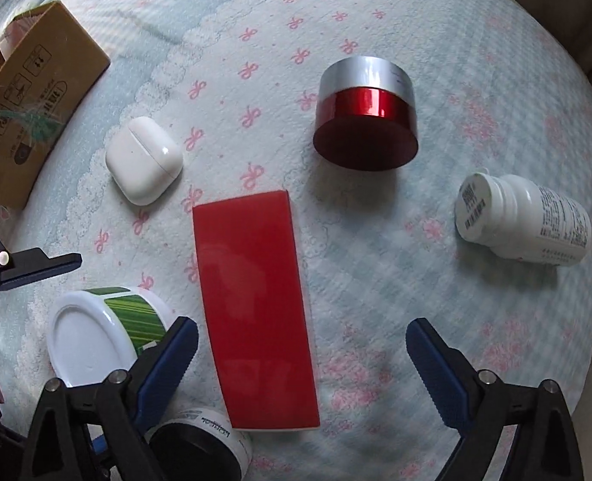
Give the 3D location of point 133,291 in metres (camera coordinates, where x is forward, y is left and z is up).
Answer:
(0.130, 0.094, -0.029)

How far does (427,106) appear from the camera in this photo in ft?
0.492

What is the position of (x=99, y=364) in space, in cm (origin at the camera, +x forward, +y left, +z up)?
(9.1, 9.6, -5.9)

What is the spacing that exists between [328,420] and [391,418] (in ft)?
0.131

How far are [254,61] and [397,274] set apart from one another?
0.171m

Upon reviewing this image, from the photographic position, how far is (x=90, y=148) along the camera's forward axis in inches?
6.06

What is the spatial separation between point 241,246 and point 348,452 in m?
0.145

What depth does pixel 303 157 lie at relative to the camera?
14.8 centimetres

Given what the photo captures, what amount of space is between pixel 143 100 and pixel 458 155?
230 millimetres

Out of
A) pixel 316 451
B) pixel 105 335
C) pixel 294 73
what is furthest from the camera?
pixel 294 73

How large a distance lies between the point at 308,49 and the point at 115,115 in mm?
157

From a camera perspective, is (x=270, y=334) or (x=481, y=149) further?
(x=481, y=149)

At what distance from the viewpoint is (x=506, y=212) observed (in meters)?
0.105

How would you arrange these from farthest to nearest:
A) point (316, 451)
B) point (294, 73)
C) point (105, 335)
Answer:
point (294, 73), point (316, 451), point (105, 335)

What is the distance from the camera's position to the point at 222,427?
115 mm

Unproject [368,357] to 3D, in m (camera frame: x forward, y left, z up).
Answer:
(0.134, -0.041, -0.066)

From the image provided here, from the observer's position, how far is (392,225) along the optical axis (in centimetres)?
14.2

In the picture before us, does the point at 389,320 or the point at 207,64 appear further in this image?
the point at 207,64

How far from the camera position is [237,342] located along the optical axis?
10.1 cm

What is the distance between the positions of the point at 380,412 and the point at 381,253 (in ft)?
0.320

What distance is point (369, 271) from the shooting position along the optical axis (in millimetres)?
140

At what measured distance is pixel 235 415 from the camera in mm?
98

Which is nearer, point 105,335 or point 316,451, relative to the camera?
point 105,335
